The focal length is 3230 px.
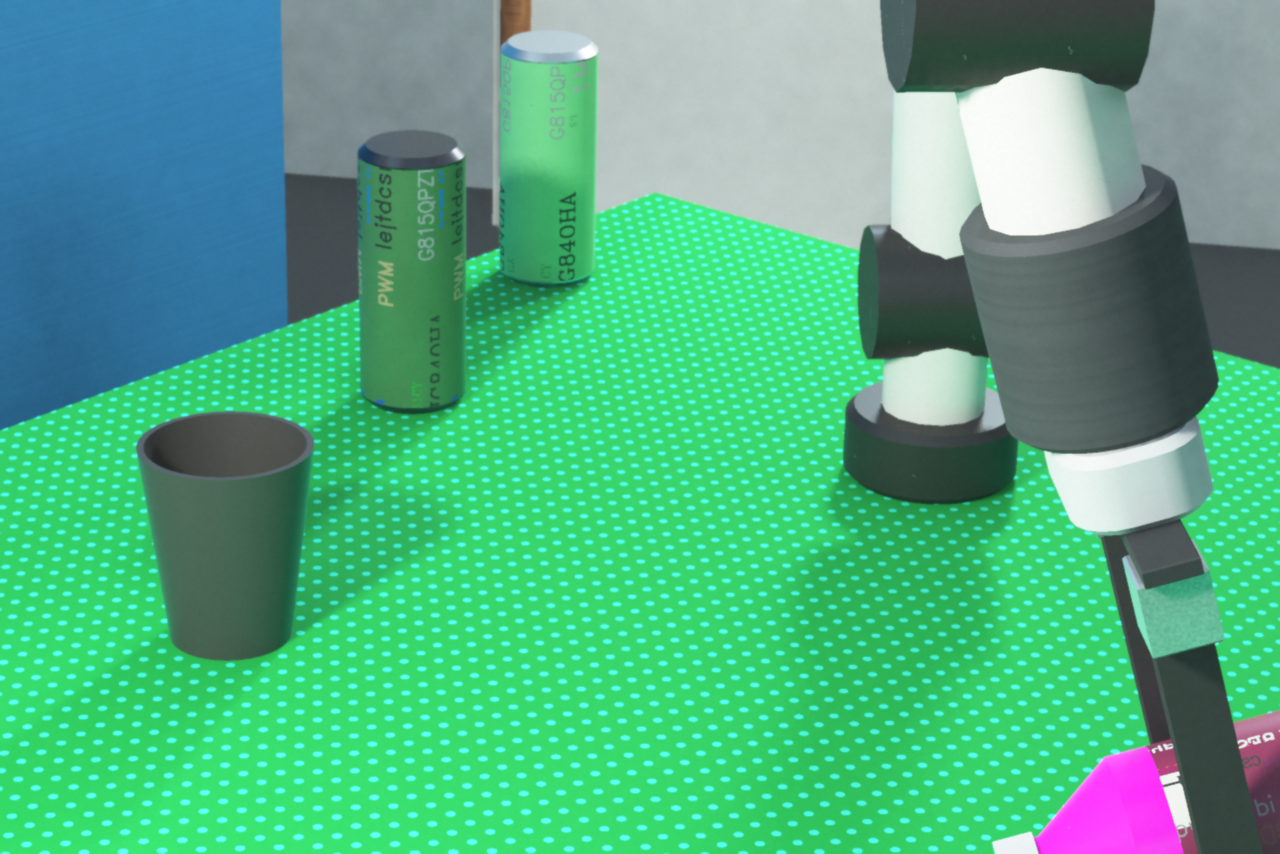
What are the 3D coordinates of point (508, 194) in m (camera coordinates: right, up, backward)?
(-0.072, 0.127, -1.773)

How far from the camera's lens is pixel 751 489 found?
1.538 metres

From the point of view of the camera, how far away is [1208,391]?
3.206 ft

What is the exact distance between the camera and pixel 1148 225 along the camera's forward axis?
948 mm

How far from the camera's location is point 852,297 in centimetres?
178.4

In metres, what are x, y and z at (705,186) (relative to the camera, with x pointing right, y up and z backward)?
(0.058, 0.215, -2.887)

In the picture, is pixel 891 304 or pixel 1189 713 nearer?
pixel 1189 713

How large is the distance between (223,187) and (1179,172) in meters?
2.743

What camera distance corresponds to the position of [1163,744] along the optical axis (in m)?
1.053

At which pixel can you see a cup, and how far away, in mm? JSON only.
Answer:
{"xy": [227, 528], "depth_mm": 1328}

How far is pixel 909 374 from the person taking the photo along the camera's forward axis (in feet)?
4.988

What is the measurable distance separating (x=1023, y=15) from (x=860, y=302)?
62.9 centimetres

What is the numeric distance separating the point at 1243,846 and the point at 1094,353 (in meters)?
0.169

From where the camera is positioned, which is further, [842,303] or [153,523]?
[842,303]

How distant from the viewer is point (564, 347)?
67.09 inches

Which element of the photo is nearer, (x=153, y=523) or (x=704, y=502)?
(x=153, y=523)

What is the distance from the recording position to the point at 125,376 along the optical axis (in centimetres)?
210.6

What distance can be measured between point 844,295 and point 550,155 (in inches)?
7.12
